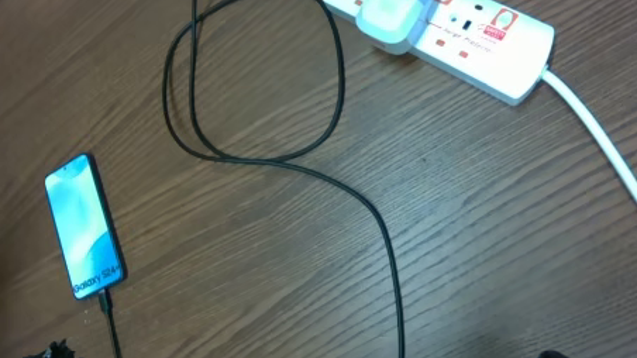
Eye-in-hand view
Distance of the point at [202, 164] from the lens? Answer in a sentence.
The distance from the camera to the point at [202, 164] comes out to 482 mm.
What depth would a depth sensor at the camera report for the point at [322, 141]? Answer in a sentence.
The point at [322, 141] is at a depth of 440 mm.
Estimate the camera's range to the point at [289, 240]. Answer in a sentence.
The point at [289, 240] lies at roughly 438 mm from the camera.
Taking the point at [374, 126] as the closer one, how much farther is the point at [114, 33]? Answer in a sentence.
Along the viewing axis, the point at [114, 33] lies beyond the point at [374, 126] by 122 mm.
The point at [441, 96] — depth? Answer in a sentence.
From the viewpoint of this photo, the point at [441, 96] is 411 mm away.
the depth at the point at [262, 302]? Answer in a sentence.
In camera coordinates, the point at [262, 302] has a depth of 437 mm.
